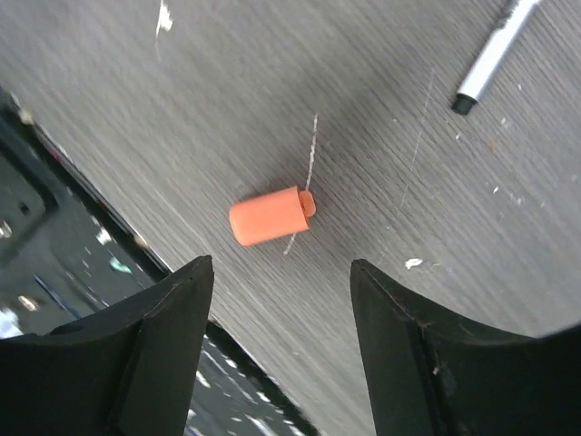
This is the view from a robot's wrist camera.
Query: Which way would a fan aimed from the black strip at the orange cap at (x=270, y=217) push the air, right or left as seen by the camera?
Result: right
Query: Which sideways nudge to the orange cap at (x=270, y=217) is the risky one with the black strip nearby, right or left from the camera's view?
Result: left
